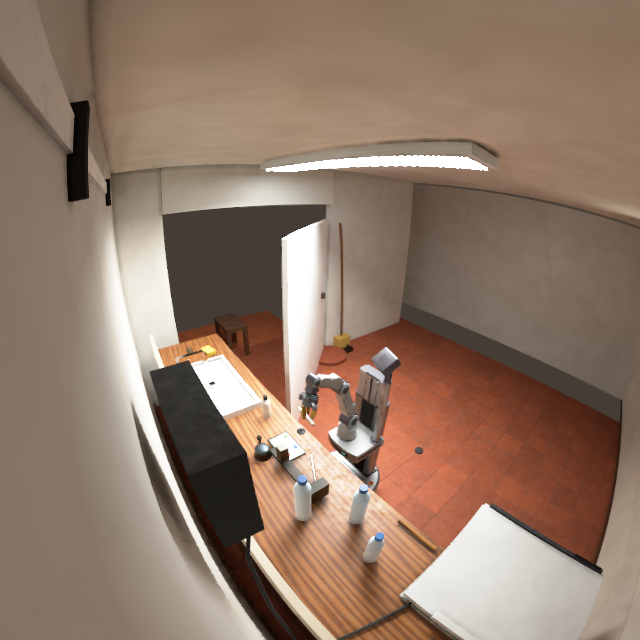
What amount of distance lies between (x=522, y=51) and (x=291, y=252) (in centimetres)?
204.4

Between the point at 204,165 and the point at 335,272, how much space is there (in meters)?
2.341

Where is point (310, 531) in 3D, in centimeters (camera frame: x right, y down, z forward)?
(-4.6, 102.7, 119.3)

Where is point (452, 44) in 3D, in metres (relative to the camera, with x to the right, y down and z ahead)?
(0.261, -0.543, 0.364)

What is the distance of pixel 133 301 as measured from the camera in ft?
8.729

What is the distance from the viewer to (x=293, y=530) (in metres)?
1.194

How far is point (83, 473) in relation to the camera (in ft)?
0.493

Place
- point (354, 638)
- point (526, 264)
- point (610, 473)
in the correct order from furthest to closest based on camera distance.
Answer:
point (526, 264), point (610, 473), point (354, 638)

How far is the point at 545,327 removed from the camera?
13.623 feet

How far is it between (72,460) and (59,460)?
2.7 cm

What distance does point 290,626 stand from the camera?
1.198 metres

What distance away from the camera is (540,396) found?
3.417m

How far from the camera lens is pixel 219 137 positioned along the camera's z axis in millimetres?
1394

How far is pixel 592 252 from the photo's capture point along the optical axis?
3191 mm

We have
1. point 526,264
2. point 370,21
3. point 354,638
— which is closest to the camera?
point 370,21

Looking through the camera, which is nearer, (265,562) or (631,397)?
(265,562)

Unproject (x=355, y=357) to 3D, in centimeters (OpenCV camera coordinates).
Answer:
(53.8, 56.8, 446.5)

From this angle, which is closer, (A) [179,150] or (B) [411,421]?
(A) [179,150]

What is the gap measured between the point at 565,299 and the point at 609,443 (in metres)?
2.441

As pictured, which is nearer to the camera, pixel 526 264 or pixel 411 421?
pixel 411 421

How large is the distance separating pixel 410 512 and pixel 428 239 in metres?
5.176

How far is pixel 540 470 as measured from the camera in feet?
7.452

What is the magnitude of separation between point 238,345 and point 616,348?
631.2 cm
